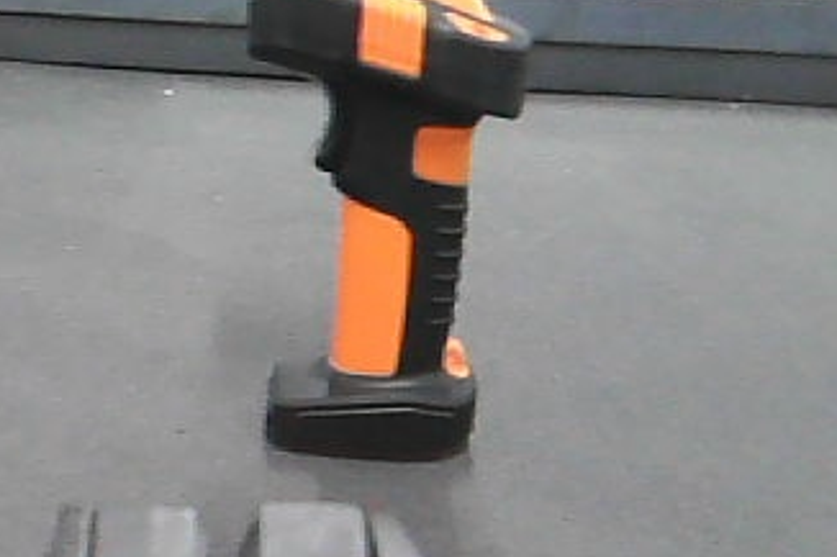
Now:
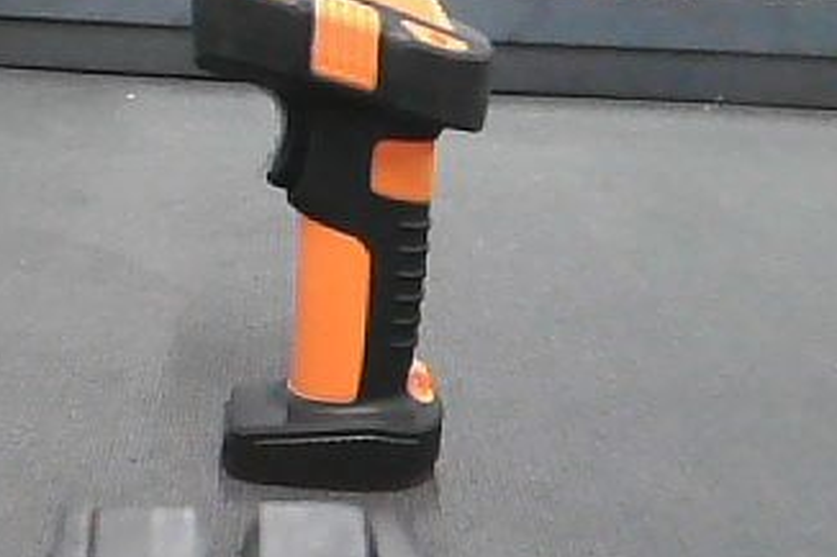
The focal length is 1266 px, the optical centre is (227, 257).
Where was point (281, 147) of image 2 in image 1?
[328, 133]
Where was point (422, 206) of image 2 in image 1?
[460, 190]
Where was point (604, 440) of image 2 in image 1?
[631, 417]
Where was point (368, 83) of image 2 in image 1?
[413, 71]
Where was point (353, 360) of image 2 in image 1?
[392, 336]
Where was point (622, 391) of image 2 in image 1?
[649, 372]
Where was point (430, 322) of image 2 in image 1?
[465, 303]
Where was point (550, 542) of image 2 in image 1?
[579, 510]
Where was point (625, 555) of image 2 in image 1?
[650, 522]
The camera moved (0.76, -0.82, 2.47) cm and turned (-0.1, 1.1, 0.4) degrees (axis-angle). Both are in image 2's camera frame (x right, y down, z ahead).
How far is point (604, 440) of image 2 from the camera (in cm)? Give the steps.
Same point in image 1: (631, 417)
Lens distortion: small
Corrected for the turn = (631, 417) rotated by (0.1, -1.1, -0.4) degrees = (605, 411)
Disparity in y = 411 − 440 = -29 px
Pixels from centre = 411 − 257 = 154 px
Depth = (focal length × move down − pixels from centre × move ahead) ÷ disparity = (1266 × (-0.82) − 154 × 2.47) ÷ (-29) = (-1038.12 − 380.38) ÷ (-29) = -1418.5 ÷ (-29) = 48.9 cm
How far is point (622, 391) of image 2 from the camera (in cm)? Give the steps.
Same point in image 1: (649, 372)
Lens distortion: small
Corrected for the turn = (649, 372) rotated by (0.1, -1.1, -0.4) degrees = (623, 366)
Disparity in y = 366 − 391 = -25 px
Pixels from centre = 366 − 257 = 109 px
Depth = (focal length × move down − pixels from centre × move ahead) ÷ disparity = (1266 × (-0.82) − 109 × 2.47) ÷ (-25) = (-1038.12 − 269.23) ÷ (-25) = -1307.35 ÷ (-25) = 52.3 cm
